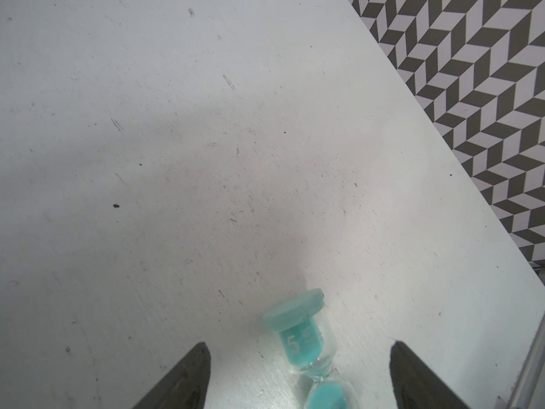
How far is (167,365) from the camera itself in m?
0.14

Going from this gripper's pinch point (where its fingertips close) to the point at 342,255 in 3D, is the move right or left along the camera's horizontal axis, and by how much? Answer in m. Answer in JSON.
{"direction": "right", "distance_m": 0.059}

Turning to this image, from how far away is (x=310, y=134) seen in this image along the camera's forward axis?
24.0 cm

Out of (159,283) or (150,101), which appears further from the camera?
(150,101)

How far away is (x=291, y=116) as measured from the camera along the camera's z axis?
0.24 meters

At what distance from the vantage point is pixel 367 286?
0.656ft

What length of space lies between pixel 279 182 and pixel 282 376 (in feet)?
0.47

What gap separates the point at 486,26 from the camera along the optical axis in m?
0.28

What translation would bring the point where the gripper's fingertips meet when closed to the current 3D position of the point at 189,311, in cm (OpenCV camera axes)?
(-6.1, 1.3, 6.2)

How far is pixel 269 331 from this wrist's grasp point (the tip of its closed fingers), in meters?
0.08

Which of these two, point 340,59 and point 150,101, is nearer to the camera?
point 150,101

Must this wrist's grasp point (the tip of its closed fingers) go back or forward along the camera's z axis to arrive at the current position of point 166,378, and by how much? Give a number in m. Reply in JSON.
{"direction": "back", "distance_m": 0.021}

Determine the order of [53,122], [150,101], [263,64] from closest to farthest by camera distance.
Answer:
[53,122], [150,101], [263,64]

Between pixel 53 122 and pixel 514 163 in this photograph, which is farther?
pixel 514 163

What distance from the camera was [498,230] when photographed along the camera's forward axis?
293 mm

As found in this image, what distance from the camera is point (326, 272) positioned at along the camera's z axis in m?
0.19

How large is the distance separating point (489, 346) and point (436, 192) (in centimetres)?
16.4

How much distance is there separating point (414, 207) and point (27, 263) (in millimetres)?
325

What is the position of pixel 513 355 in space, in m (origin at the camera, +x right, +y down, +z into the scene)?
(0.262, 0.153, 0.226)

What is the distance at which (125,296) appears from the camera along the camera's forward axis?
148 millimetres

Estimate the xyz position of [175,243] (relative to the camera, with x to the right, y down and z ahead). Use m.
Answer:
(-0.068, 0.027, 0.166)

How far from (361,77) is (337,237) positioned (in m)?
0.22

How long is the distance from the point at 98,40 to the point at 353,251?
0.28 m

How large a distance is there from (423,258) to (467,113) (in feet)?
0.79

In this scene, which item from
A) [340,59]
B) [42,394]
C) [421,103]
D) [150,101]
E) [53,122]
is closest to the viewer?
[42,394]

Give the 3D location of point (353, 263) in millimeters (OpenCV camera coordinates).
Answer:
(74, 51, 204)

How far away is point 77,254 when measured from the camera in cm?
14.8
